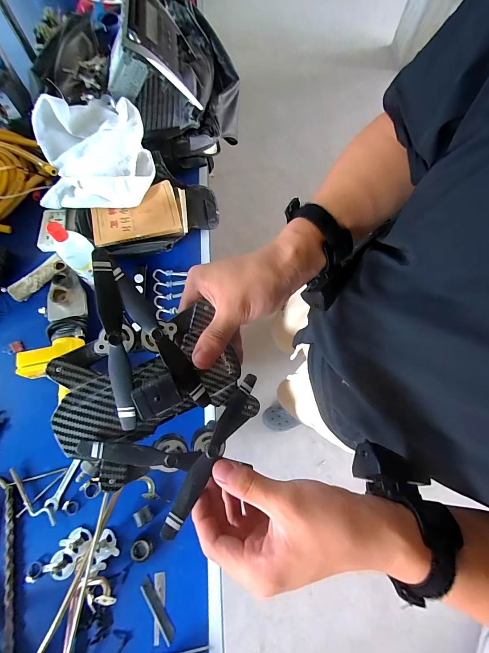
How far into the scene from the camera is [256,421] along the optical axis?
50.72 inches

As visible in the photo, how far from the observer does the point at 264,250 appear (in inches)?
10.66

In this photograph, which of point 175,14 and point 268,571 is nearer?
point 268,571

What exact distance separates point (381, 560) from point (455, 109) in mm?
335

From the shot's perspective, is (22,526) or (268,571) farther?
(22,526)

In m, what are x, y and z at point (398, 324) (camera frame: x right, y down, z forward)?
(0.138, -0.002, 0.265)

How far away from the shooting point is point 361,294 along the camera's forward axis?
1.032 feet

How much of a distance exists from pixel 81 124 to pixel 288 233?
78.1cm

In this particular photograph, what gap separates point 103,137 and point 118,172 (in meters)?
0.119

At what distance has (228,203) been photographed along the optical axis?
6.029 feet

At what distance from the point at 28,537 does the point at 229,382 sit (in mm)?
573

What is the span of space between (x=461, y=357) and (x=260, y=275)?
163 millimetres

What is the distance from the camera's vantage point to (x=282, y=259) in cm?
26.4

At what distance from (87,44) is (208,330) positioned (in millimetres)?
1178

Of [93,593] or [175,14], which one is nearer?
[93,593]

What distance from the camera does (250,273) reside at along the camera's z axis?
0.842 feet

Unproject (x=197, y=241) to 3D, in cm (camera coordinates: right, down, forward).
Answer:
(-12.0, -21.5, 74.7)

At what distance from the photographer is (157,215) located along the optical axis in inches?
28.11

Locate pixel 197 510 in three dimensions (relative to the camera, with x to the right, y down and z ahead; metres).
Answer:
(-0.037, 0.146, 0.235)

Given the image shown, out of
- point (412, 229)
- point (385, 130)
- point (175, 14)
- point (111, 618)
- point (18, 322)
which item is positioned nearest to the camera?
point (412, 229)

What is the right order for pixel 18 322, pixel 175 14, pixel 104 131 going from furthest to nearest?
pixel 175 14 > pixel 104 131 > pixel 18 322

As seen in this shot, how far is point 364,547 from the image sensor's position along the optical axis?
20.0cm

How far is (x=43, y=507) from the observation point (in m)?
0.549
